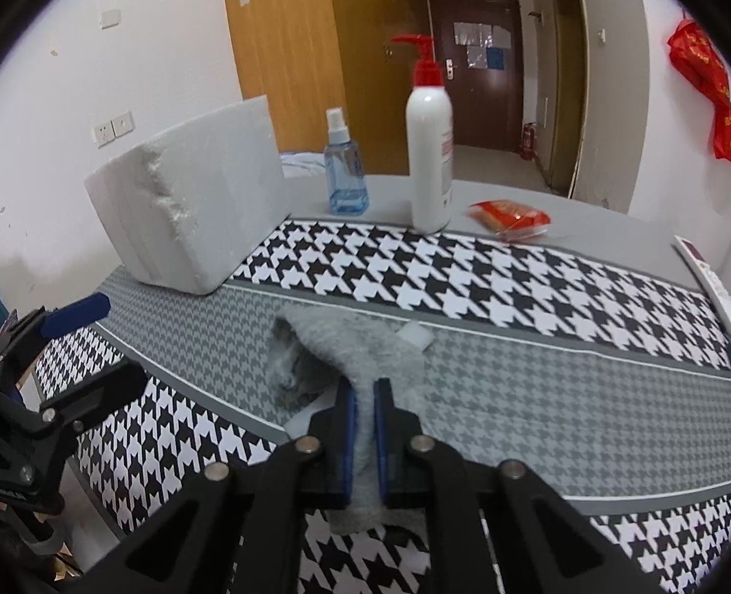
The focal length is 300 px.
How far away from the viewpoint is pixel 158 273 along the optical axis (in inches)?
10.41

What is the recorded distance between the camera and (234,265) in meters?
0.285

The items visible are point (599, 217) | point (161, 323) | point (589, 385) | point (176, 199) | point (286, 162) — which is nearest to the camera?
point (589, 385)

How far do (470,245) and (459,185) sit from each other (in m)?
0.160

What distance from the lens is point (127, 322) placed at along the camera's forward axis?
9.87 inches

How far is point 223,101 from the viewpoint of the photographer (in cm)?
112.2

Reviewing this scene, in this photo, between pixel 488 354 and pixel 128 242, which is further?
pixel 128 242

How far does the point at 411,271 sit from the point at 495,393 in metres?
0.129

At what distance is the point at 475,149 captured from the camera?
308.9 centimetres

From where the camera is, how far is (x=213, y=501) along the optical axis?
0.049 m

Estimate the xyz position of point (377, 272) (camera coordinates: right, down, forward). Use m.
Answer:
(0.010, -0.021, 0.257)

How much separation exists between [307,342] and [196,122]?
0.727 feet

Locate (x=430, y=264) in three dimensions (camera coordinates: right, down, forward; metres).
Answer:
(0.057, -0.029, 0.258)

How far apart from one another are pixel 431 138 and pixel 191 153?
0.206m

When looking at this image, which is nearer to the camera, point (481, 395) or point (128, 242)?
point (481, 395)

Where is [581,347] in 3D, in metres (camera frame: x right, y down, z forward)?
(0.155, 0.035, 0.171)

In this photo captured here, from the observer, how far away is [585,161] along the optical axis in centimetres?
130.4

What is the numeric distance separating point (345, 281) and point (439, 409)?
136mm

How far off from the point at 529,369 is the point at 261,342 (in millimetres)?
189

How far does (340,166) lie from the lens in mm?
310

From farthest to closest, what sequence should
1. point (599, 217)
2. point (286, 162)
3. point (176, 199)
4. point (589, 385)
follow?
point (286, 162), point (599, 217), point (176, 199), point (589, 385)

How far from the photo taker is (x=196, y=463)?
0.140 m

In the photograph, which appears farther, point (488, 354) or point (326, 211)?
point (326, 211)
